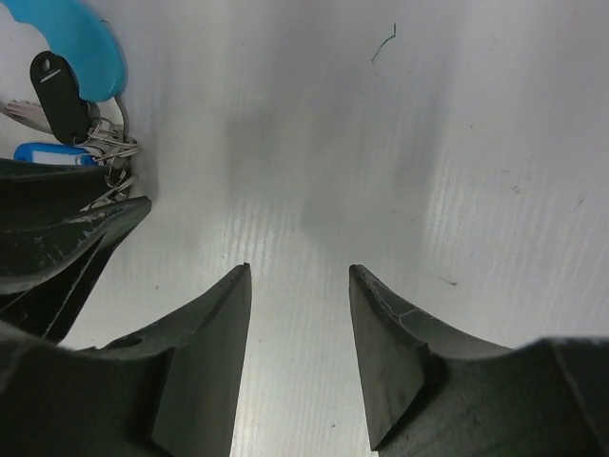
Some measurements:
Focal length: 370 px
- How far apart sideways are the gripper tips and the light-blue grip at pixel (77, 35), and in what direction?
- Left: 10.6 cm.
- What is the separation between the fingertips and the black tag?
- Approx. 16.0 cm.
- How far to go forward till I'm level with the light-blue grip at pixel (77, 35)?
- Approx. 10.2 cm.
